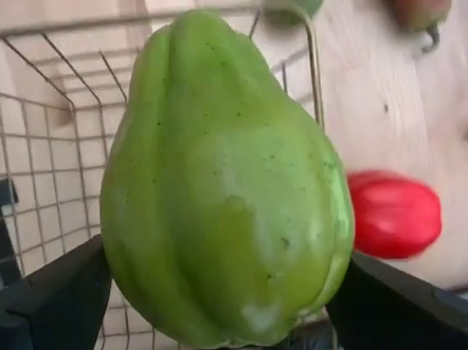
> I want to point straight at the green pear-shaped vegetable. In my camera view, up or down?
up
